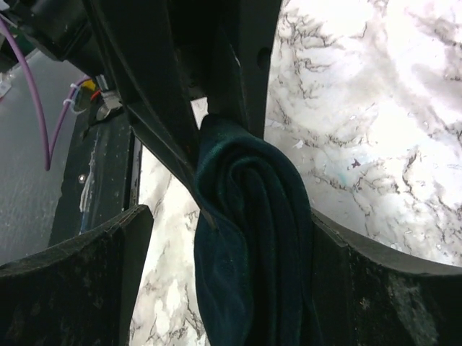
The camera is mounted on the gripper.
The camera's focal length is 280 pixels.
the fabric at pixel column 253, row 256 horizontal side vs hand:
Right
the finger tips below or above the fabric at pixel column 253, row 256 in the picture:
Above
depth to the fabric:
0.11 metres
